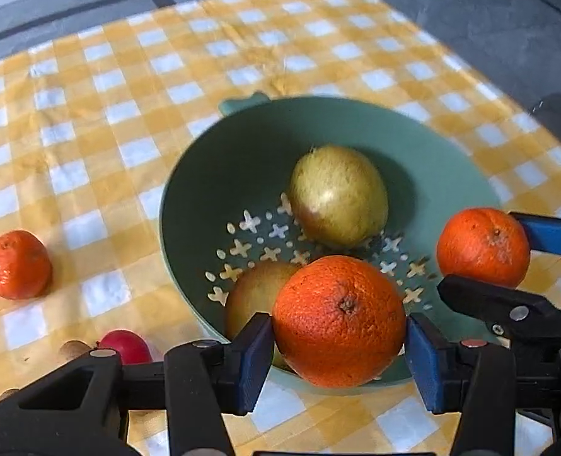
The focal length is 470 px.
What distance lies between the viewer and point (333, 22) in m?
0.518

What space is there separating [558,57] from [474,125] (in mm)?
1357

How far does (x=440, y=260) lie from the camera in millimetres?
196

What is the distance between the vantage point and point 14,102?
39.4 centimetres

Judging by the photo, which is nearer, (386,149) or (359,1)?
(386,149)

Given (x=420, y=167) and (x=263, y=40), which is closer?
(x=420, y=167)

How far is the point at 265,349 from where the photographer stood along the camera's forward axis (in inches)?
5.04

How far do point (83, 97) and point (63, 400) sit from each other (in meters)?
0.381

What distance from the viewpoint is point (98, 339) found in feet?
0.890

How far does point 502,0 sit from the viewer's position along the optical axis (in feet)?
5.348

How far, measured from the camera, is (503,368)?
85 millimetres

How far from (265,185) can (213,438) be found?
0.872 feet

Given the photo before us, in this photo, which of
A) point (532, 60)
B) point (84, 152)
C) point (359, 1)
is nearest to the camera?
point (84, 152)

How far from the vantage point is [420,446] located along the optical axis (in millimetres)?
245

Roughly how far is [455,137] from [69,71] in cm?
38.6

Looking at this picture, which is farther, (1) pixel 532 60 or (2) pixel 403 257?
(1) pixel 532 60

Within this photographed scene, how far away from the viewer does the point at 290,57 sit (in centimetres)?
46.3

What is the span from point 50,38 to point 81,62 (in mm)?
947

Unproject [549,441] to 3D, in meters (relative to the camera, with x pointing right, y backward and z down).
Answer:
(0.165, -0.241, 0.139)

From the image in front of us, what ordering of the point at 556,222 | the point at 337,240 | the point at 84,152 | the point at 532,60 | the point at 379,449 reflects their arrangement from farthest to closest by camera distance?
the point at 532,60 > the point at 84,152 > the point at 337,240 > the point at 379,449 > the point at 556,222

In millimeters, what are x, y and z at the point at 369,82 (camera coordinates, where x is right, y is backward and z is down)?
(86, -449, -145)

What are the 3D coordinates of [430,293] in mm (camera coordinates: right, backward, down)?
(100, -304, 45)
